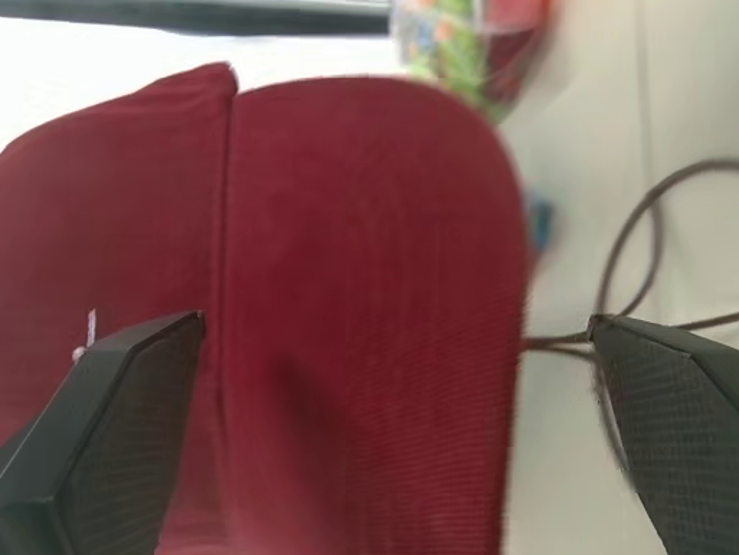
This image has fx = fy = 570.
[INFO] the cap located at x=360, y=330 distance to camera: 103 mm
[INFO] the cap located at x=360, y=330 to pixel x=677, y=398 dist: 51 mm
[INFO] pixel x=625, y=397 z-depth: 96 mm
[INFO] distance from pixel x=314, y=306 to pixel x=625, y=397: 58 mm
